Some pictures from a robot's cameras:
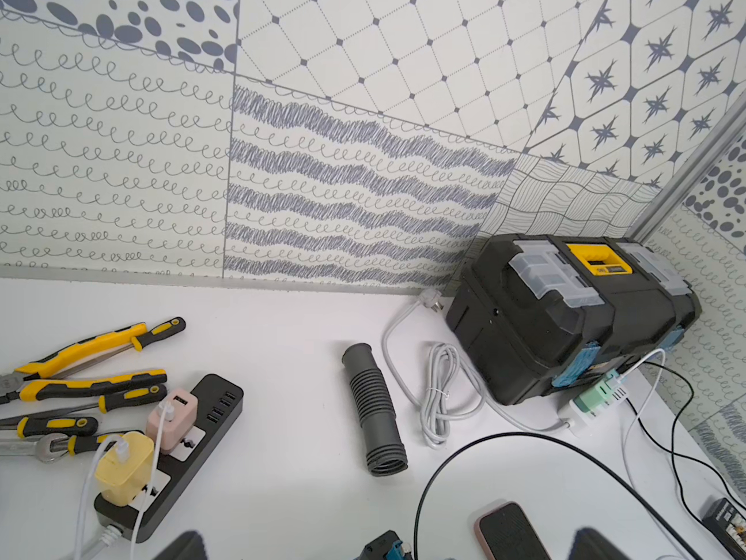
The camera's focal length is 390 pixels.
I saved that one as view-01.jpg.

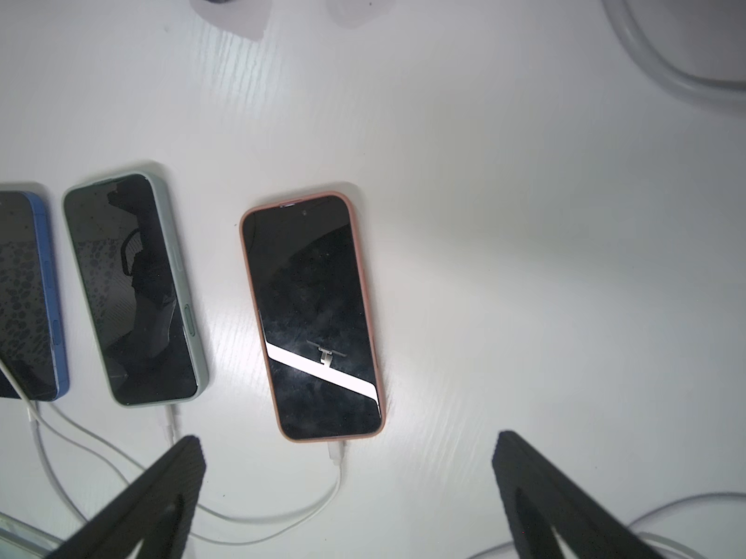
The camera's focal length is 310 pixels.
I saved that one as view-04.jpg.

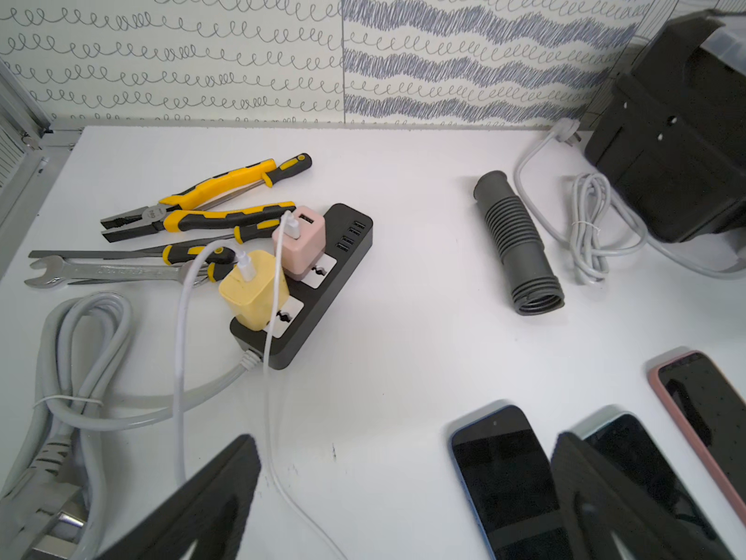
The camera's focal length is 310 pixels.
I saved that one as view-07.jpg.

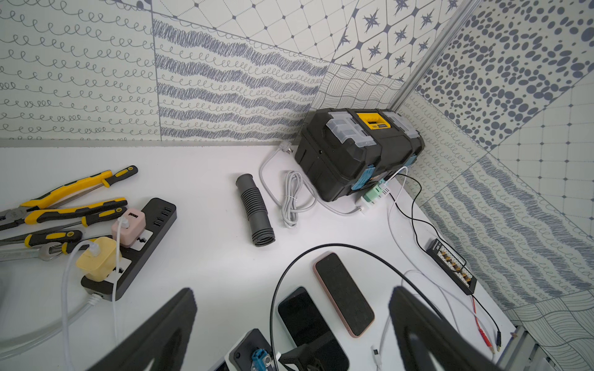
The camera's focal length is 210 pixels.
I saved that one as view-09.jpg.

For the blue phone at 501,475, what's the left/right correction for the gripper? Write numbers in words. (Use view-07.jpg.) Right: seven centimetres.
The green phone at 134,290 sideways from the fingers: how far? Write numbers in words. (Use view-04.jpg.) Left: fifteen centimetres.
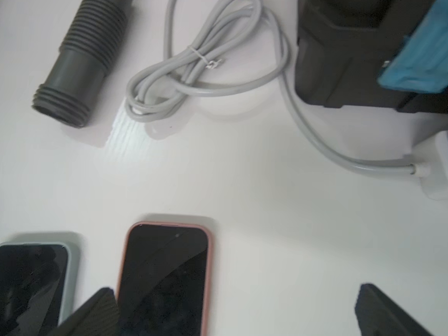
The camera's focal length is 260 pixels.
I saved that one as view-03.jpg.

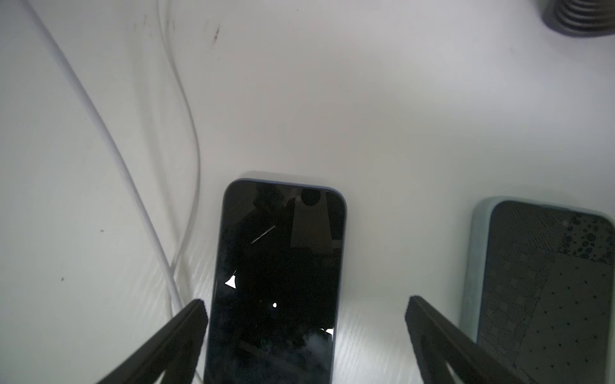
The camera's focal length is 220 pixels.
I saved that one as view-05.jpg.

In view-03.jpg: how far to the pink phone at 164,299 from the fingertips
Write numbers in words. Thirteen centimetres.
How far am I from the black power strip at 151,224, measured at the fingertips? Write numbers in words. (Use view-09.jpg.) Thirty-seven centimetres.
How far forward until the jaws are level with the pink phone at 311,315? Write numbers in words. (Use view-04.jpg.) Eleven centimetres.
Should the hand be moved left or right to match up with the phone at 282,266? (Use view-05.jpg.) Left.
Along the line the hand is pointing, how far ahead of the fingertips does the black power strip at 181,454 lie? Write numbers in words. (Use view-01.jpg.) Twenty-two centimetres.
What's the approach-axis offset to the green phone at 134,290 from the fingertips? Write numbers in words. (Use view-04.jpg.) Twelve centimetres.
